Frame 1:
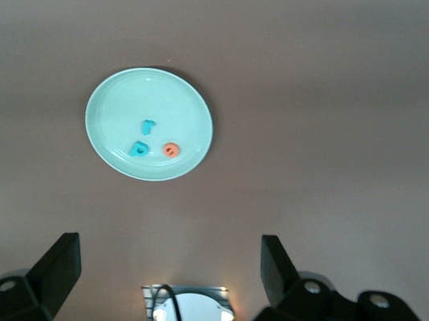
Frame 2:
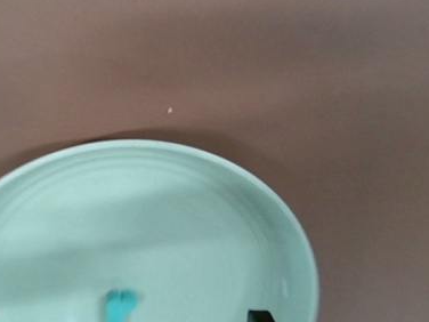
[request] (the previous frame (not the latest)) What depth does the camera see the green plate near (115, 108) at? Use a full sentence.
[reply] From where the picture was taken, the green plate near (115, 108) is about 492 mm away.
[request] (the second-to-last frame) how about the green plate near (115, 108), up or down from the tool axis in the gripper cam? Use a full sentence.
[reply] To aim directly at the green plate near (115, 108), the end effector must shift, in its own camera frame, up.
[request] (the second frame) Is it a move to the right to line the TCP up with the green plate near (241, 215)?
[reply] yes
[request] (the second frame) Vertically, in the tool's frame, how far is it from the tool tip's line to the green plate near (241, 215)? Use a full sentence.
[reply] The tool-frame vertical offset from the gripper line to the green plate near (241, 215) comes out to 24 mm up.
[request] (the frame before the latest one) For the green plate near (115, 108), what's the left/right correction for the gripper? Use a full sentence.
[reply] To be in line with the green plate near (115, 108), the fingertips should slide 111 mm left.
